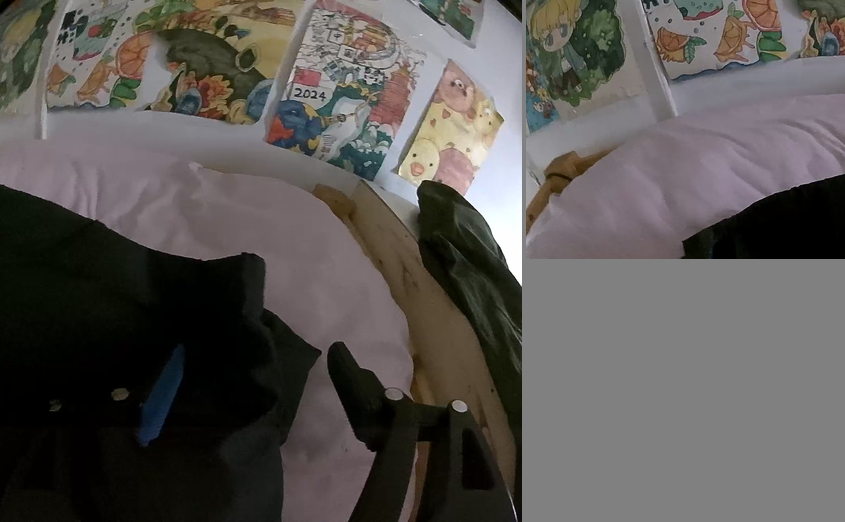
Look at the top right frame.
A straight line from the bed at pixel (x=682, y=180) to pixel (x=545, y=170) would be 44.9 cm long.
The vector from pixel (x=626, y=134) to pixel (x=690, y=143) has a length of 25.4 cm.
From the lens, pixel (x=752, y=72) is about 46.0 cm away.
In this image, the depth of the bed at pixel (x=682, y=180) is roughly 28.8 cm.
As for pixel (x=646, y=114) and pixel (x=690, y=143), the farther away is pixel (x=646, y=114).
Along the camera's viewing axis, pixel (x=639, y=218) is 24.9 cm out.
Seen from the camera, pixel (x=545, y=170) lies at a depth of 52.6 cm.
Seen from the camera, pixel (x=626, y=134) lies at a depth of 54.9 cm.
